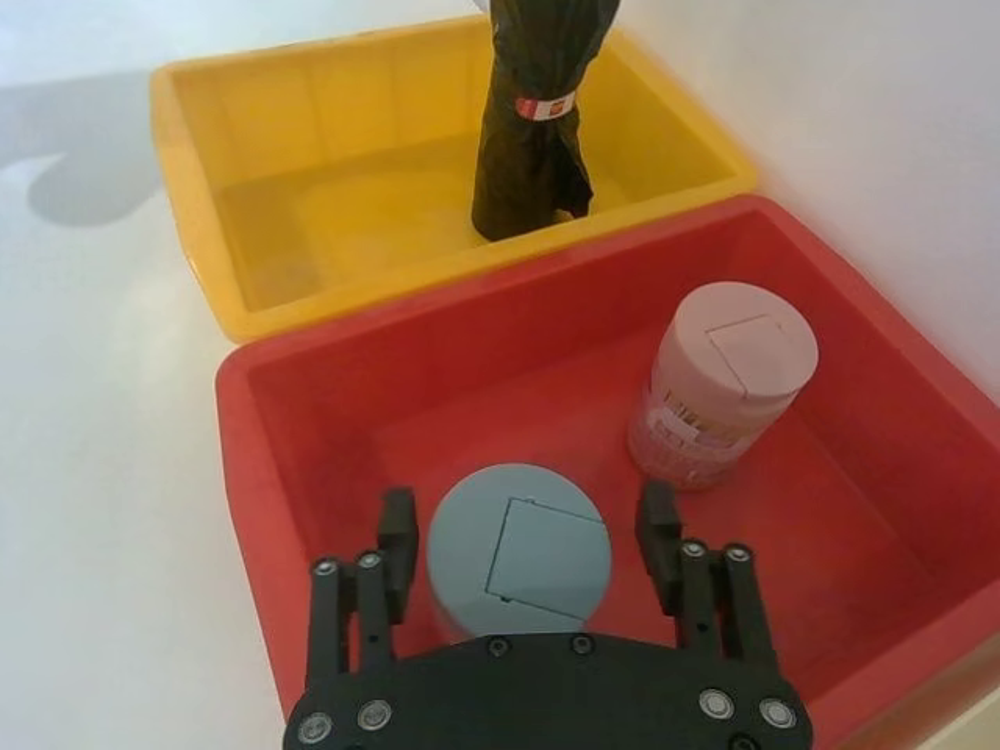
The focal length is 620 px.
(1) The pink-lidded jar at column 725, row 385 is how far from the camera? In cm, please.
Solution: 19.4 cm.
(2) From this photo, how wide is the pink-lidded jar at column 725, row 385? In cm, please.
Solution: roughly 4.8 cm
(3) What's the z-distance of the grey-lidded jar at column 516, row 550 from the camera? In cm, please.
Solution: 15.7 cm.
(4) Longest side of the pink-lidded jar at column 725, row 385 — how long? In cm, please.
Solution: 8.5 cm.
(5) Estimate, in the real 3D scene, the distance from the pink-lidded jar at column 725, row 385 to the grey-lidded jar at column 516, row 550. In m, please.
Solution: ~0.087 m
